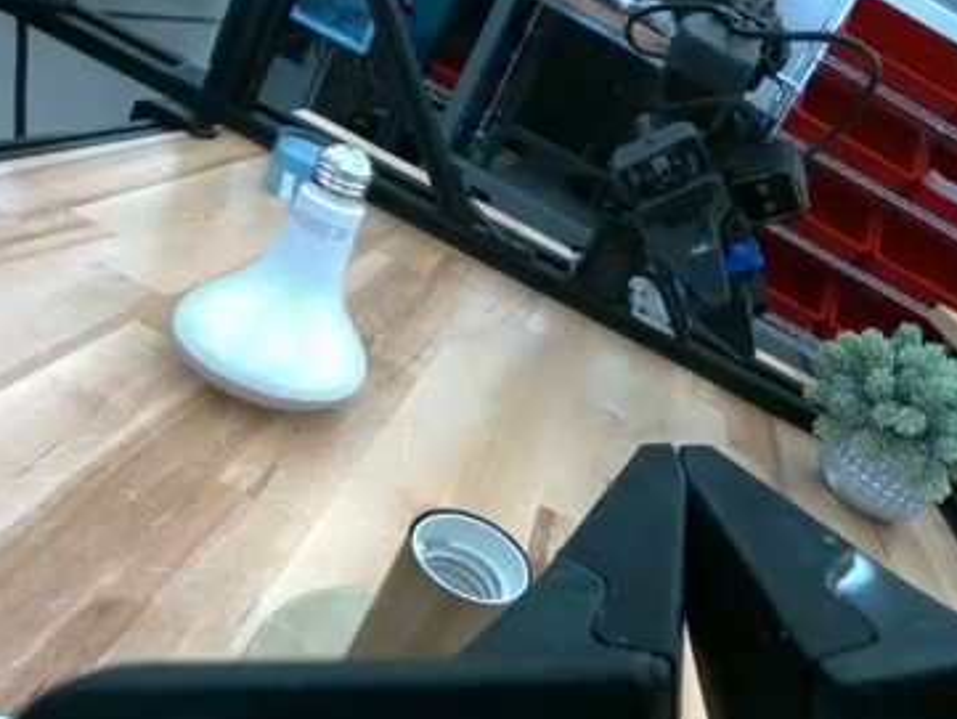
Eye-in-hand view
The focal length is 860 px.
How far forward must the end effector still travel before its fingertips draw level with the bulb? Report lengths in millimeters.
About 267 mm.

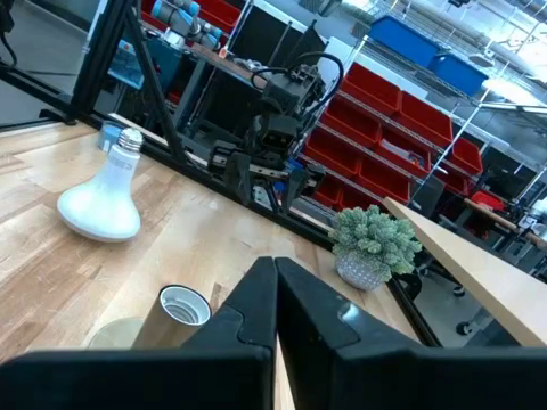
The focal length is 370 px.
How far forward must the end effector still travel before its fingertips draw level with the bulb? Report lengths in millimeters.
About 267 mm.

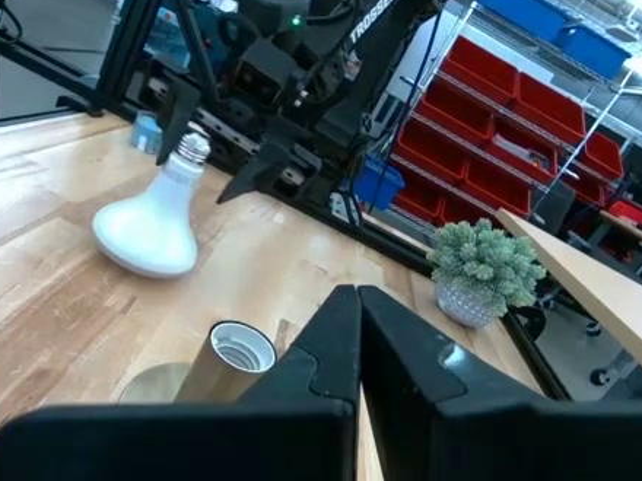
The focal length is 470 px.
How far forward must the end effector still travel before its fingertips draw level with the bulb? Report lengths in millimeters.
About 269 mm.

